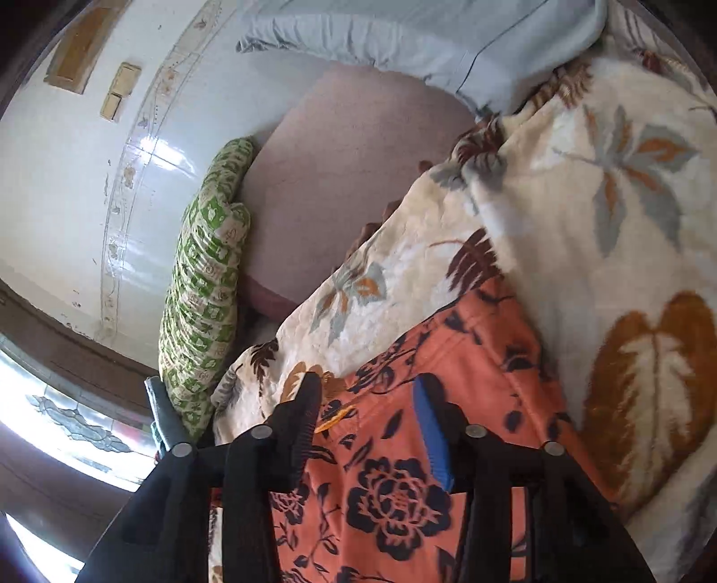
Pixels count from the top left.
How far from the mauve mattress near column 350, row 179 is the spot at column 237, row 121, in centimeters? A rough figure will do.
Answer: Roughly 39cm.
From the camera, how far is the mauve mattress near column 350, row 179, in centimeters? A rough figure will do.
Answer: Somewhere near 36cm.
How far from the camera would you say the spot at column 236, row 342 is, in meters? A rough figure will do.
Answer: That's 0.51m.
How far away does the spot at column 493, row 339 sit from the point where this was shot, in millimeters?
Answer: Estimated at 149mm.
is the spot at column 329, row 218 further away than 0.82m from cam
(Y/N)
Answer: N.
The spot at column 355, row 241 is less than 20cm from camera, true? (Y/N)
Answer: N.
